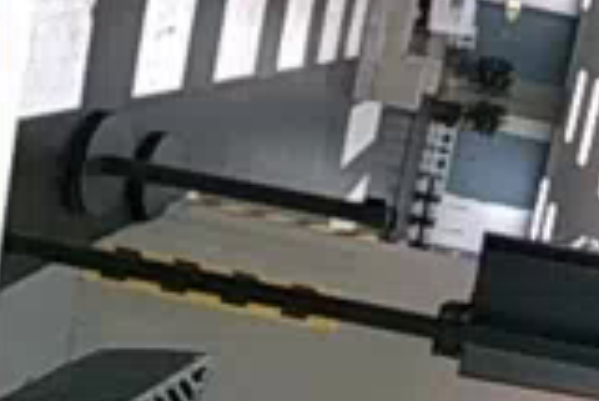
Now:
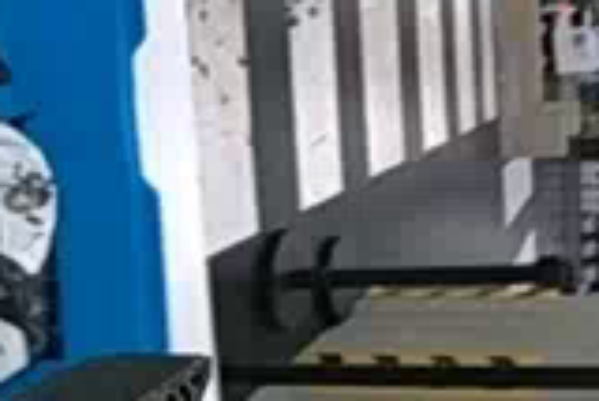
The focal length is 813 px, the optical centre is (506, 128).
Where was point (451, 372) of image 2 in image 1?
[250, 288]
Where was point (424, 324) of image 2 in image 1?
[235, 239]
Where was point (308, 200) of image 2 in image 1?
[142, 88]
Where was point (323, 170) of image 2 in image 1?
[165, 62]
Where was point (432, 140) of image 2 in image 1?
[286, 62]
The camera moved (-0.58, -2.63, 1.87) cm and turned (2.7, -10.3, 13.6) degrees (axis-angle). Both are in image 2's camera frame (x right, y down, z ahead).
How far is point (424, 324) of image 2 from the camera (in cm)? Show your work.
In image 1: (235, 239)
Lens distortion: small
Corrected for the turn = (235, 239) rotated by (-2.7, 10.3, -13.6) degrees = (423, 315)
Disparity in y = 315 - 324 = -9 px, too small to triangulate
Depth by eye ≈ 292.9 cm
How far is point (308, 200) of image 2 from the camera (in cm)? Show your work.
In image 1: (142, 88)
Lens distortion: small
Corrected for the turn = (142, 88) rotated by (-2.7, 10.3, -13.6) degrees = (310, 192)
Disparity in y = 192 - 200 = -8 px, too small to triangulate
Depth by eye ≈ 281.5 cm
